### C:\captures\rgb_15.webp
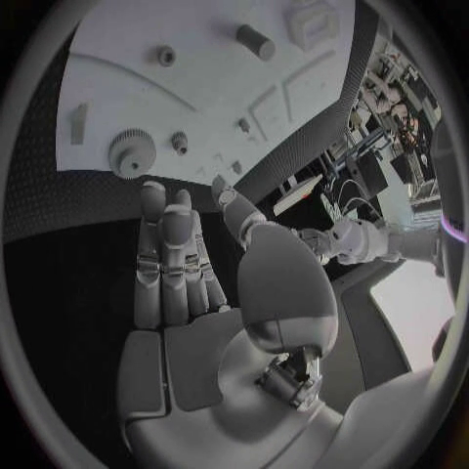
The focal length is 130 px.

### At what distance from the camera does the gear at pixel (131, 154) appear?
0.113 metres, roughly.

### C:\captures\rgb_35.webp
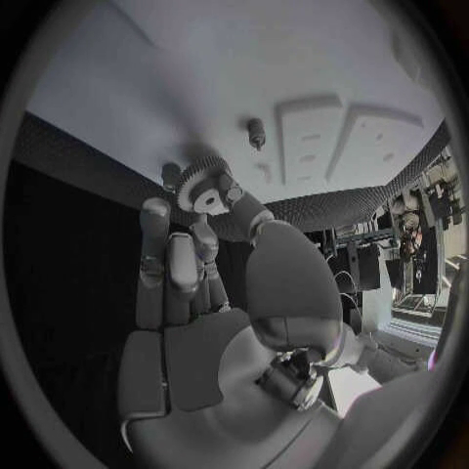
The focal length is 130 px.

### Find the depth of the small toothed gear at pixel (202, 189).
About 0.117 metres from the camera.

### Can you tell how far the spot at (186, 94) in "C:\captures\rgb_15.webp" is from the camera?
Roughly 0.106 metres.

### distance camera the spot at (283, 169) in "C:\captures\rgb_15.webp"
0.502 metres, roughly.

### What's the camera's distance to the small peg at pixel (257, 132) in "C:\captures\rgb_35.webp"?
0.088 metres from the camera.

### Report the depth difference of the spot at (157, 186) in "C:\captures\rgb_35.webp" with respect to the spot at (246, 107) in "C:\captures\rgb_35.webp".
The spot at (157, 186) in "C:\captures\rgb_35.webp" is farther by 0.095 metres.

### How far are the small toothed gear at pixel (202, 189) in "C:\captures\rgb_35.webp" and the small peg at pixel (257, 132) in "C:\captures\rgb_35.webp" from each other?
Somewhere around 0.062 metres.

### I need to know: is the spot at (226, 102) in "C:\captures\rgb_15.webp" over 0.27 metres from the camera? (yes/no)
No

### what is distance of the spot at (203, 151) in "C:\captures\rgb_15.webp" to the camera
It's 0.205 metres away.

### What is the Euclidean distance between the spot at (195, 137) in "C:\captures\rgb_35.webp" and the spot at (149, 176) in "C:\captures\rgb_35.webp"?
0.086 metres or so.

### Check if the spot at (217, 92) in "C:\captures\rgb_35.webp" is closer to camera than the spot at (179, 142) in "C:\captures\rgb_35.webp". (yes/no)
Yes

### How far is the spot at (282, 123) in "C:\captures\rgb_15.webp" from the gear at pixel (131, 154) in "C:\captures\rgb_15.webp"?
About 0.269 metres, straight-line.

